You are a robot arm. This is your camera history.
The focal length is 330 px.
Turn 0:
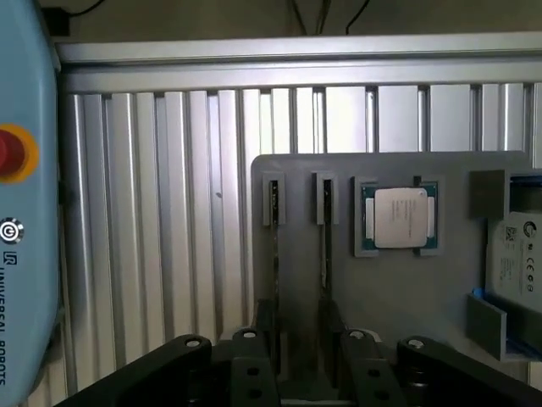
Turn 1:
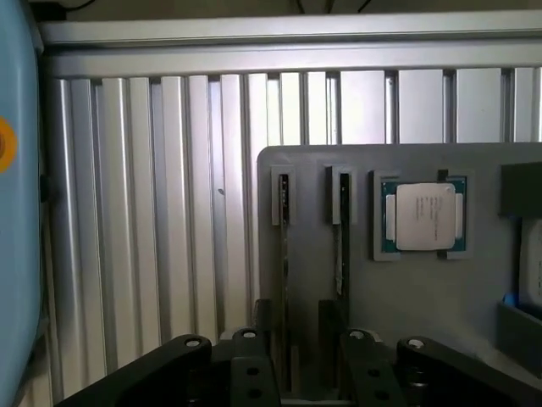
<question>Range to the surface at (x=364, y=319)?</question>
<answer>22.5 cm</answer>
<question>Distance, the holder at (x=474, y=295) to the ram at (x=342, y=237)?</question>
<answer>10.5 cm</answer>
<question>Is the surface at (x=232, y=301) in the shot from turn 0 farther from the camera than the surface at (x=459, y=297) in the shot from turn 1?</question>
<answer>yes</answer>
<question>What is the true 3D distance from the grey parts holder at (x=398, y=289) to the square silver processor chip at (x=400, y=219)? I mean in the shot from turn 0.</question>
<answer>5.6 cm</answer>
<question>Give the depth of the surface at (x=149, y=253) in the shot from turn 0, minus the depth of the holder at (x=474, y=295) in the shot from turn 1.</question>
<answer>3.5 cm</answer>
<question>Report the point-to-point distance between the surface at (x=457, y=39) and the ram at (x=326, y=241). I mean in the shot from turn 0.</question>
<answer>18.2 cm</answer>
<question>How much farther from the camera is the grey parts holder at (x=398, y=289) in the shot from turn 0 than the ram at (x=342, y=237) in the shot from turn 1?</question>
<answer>4.5 cm</answer>
